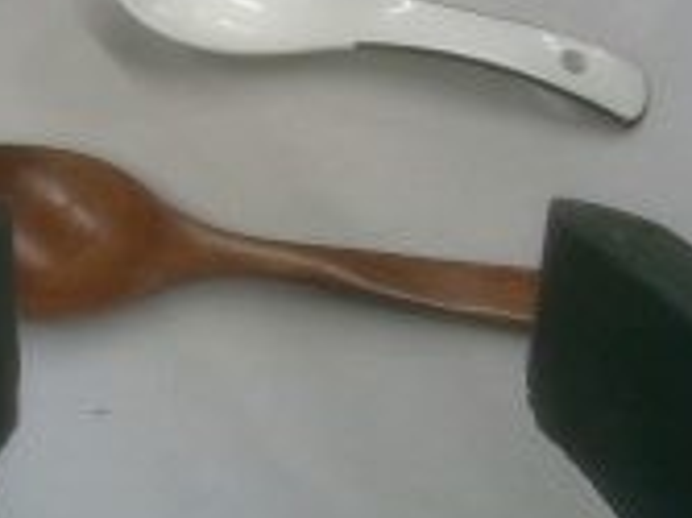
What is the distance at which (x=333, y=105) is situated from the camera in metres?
0.223

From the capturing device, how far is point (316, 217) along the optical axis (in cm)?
21.2

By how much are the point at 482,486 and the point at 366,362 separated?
34mm

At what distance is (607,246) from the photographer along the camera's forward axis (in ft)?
0.300

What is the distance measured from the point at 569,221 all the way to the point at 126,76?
0.506 feet

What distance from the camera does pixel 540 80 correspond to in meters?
0.215

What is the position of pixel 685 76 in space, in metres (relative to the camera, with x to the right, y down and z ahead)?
(0.080, -0.044, 0.230)

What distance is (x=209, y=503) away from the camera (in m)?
0.188

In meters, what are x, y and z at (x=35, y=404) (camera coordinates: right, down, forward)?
(-0.068, 0.032, 0.192)

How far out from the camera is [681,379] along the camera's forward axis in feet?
0.266

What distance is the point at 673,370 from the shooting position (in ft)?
0.270

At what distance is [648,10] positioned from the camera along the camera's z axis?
0.237m

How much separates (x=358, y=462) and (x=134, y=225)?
6.9cm

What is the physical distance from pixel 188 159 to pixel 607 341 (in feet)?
0.468

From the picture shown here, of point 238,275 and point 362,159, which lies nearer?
point 238,275

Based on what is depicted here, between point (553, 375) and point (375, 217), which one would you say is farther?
point (375, 217)

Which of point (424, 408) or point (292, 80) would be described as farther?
point (292, 80)

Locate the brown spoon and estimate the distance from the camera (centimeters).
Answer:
(147, 242), 19.3 centimeters
